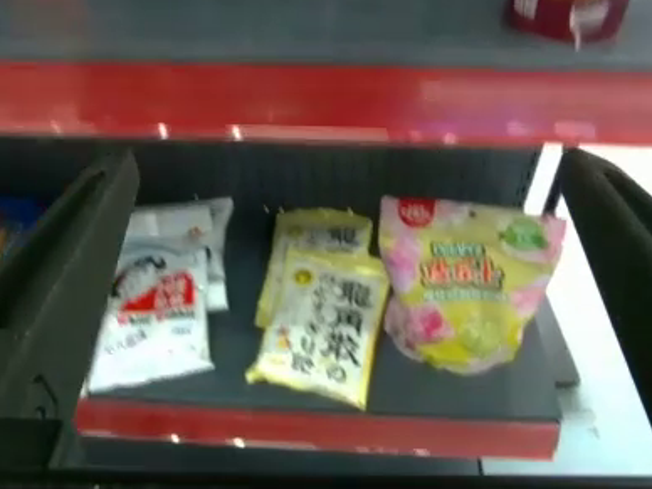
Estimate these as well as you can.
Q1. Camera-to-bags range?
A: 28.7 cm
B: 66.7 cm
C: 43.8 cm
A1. B

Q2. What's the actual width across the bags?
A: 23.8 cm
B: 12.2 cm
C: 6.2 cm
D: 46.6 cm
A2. B

